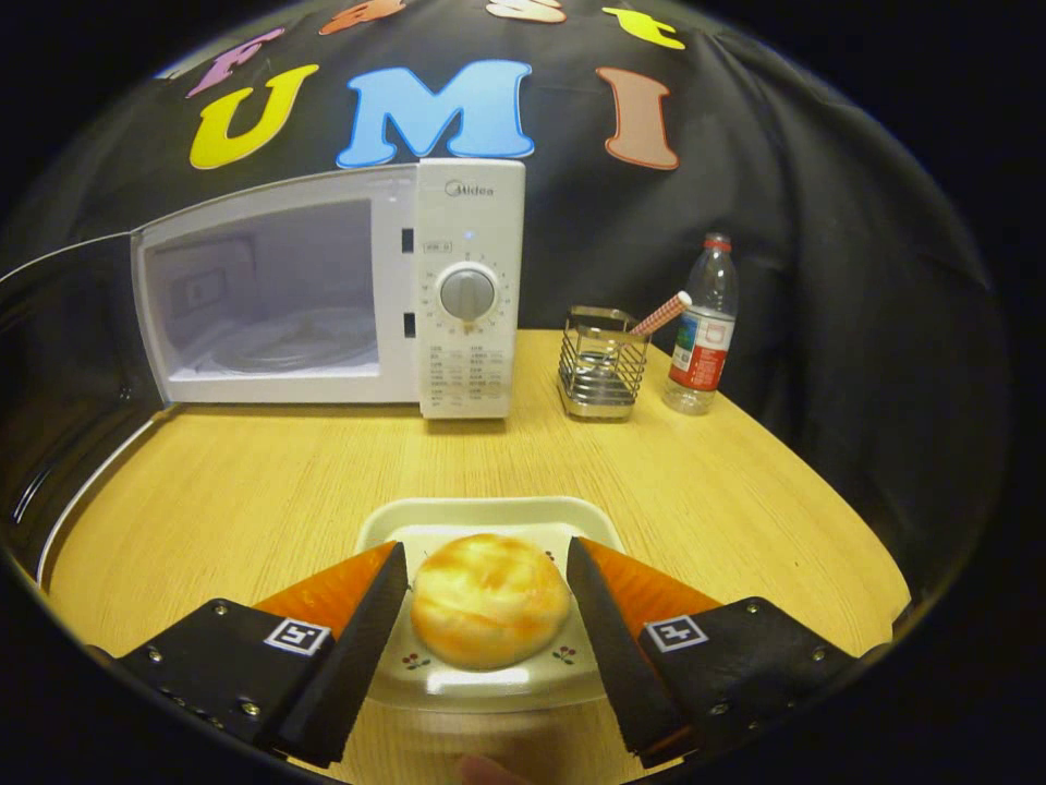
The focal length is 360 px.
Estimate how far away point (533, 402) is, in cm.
36.4
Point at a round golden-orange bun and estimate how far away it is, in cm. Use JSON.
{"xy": [489, 599], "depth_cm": 11.6}
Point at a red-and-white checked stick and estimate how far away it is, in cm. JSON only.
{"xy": [660, 314], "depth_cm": 26.6}
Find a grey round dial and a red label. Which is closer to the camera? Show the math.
Grey round dial: pixel (467, 293), depth ≈ 24.1 cm
Red label: pixel (704, 327), depth ≈ 30.1 cm
Depths: 24.1 < 30.1
Answer: grey round dial
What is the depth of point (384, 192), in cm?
19.8
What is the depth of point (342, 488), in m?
0.240
